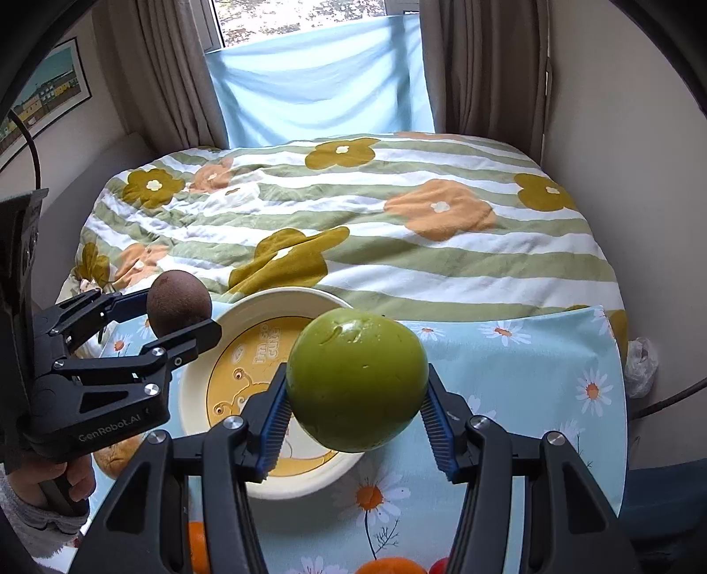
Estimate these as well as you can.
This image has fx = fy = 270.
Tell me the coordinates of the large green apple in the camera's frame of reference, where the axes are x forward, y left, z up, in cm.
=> (8.4, -0.1, -2.1)
